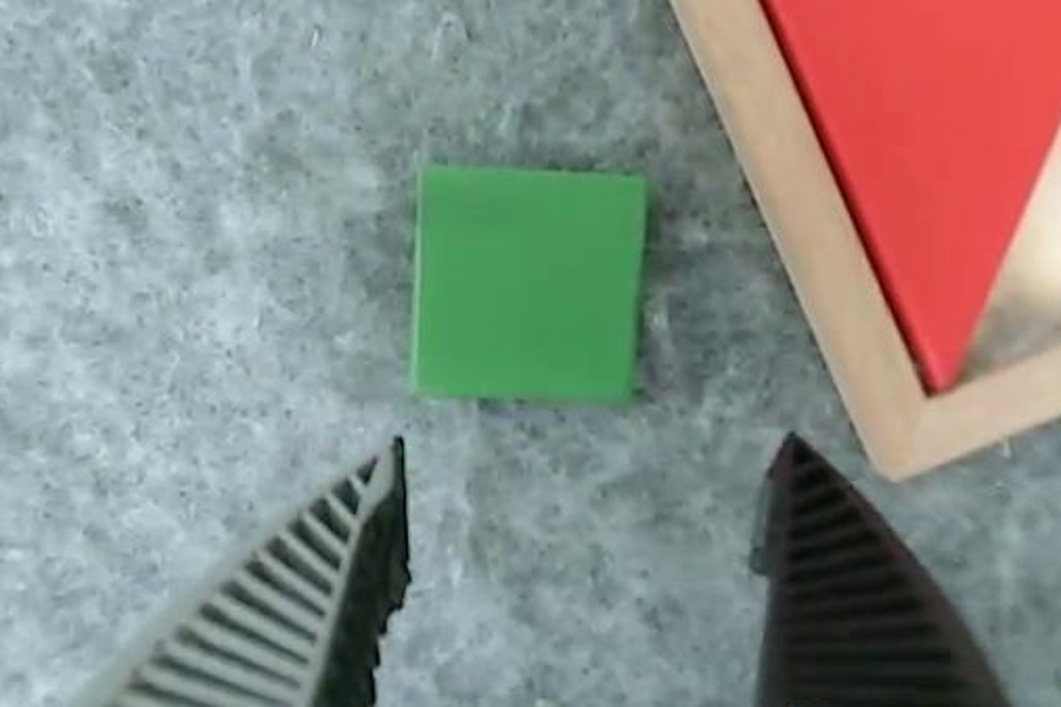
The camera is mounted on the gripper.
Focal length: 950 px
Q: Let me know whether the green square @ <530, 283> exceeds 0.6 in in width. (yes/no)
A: yes
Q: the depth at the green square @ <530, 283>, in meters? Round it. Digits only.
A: 0.13
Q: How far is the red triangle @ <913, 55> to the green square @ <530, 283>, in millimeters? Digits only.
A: 61
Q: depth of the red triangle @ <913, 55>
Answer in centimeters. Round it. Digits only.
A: 13
